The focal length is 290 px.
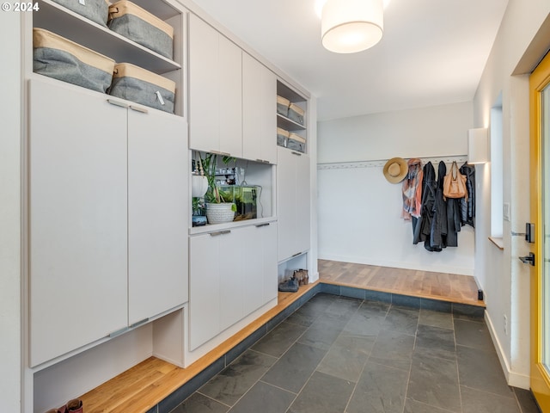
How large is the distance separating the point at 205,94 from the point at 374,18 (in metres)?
1.16

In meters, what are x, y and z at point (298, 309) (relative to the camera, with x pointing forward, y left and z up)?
(3.11, -0.26, -1.11)

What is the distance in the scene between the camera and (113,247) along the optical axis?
146 centimetres

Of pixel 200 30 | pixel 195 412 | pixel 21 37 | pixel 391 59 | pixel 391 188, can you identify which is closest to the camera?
pixel 21 37

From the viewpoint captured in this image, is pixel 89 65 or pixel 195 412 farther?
pixel 195 412

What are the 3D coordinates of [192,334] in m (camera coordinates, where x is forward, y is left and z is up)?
(1.91, 0.55, -0.85)

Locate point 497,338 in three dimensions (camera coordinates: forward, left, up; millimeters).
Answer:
(2258, -1748, -1038)

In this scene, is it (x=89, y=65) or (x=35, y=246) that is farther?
(x=89, y=65)

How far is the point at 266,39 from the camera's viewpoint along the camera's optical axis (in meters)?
2.38

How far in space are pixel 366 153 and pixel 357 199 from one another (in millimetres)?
741

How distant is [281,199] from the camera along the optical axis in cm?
295

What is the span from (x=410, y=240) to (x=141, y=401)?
3.92m

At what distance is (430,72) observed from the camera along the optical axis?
301 centimetres

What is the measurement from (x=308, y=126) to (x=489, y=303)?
2.62 metres

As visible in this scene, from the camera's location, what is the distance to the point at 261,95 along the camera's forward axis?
2645mm

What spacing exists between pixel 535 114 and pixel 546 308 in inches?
43.6

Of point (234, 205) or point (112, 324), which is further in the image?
point (234, 205)

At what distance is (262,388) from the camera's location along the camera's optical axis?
1834 mm

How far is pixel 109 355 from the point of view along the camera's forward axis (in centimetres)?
177

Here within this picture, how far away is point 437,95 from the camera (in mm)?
3719

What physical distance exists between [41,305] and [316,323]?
2213 mm

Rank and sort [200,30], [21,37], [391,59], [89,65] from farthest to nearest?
[391,59]
[200,30]
[89,65]
[21,37]

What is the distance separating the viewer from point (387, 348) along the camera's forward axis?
2320 millimetres
